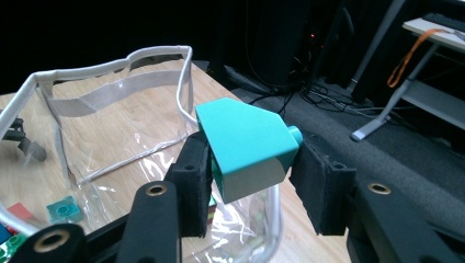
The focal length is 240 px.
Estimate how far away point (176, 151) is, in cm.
44.7
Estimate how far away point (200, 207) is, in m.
0.073
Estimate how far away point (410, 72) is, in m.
1.587
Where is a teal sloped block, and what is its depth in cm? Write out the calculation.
Pixel: (253, 143)
Endpoints: (213, 154), (296, 129)
Span in the image = √((296 − 213)² + (154 − 129)²) = 87 px
Physical span ≈ 3.4 cm
Distance = focal length × physical span / span in the image = 240 × 3.4 / 87 = 9.4 cm
